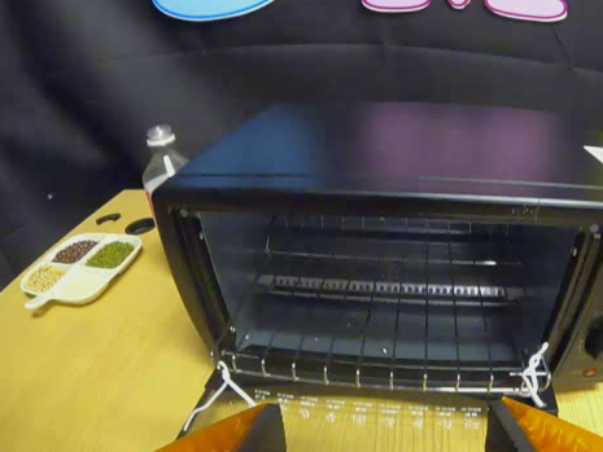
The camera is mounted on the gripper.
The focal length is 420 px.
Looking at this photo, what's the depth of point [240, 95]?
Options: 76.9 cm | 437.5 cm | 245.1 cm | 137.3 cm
76.9 cm
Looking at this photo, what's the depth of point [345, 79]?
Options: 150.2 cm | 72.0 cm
72.0 cm
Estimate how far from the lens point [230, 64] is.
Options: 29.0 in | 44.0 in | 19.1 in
29.0 in
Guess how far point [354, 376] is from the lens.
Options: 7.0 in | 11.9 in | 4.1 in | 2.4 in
11.9 in
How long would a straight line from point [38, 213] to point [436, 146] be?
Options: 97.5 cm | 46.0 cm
97.5 cm
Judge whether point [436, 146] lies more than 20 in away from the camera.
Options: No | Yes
No
